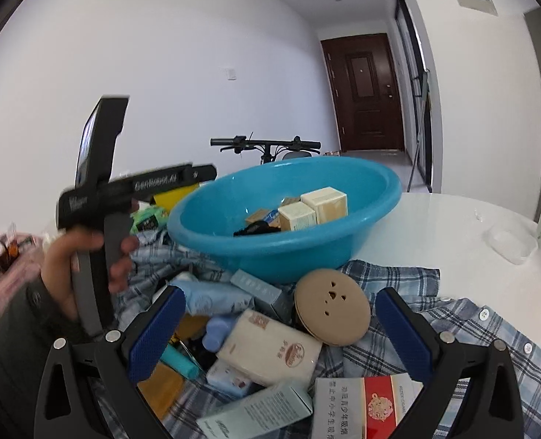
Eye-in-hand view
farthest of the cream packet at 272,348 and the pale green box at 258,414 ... The cream packet
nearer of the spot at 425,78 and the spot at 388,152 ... The spot at 425,78
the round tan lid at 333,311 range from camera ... 7.2 inches
